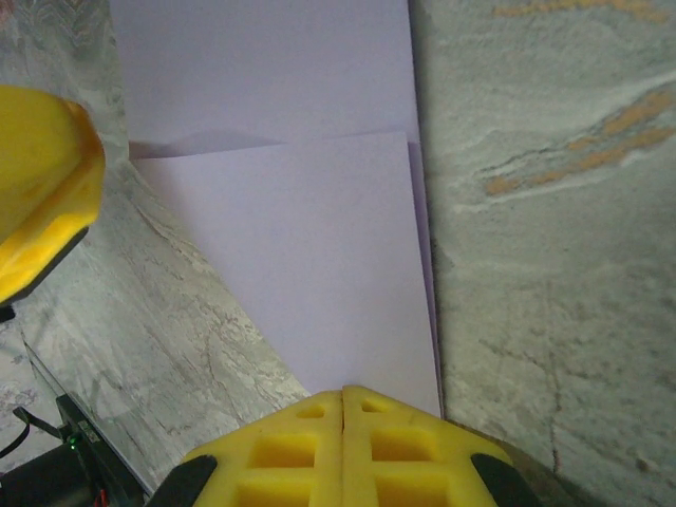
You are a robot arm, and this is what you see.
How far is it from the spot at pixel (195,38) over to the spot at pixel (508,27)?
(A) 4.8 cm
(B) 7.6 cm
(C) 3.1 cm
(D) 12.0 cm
(B)
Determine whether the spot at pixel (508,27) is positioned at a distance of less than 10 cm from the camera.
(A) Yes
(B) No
(A)
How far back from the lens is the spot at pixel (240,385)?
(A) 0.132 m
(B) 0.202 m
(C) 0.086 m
(A)
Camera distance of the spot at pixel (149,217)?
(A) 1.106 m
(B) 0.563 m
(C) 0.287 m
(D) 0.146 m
(D)
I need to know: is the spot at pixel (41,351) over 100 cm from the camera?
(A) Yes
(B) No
(B)
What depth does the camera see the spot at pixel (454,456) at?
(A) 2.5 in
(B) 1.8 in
(A)
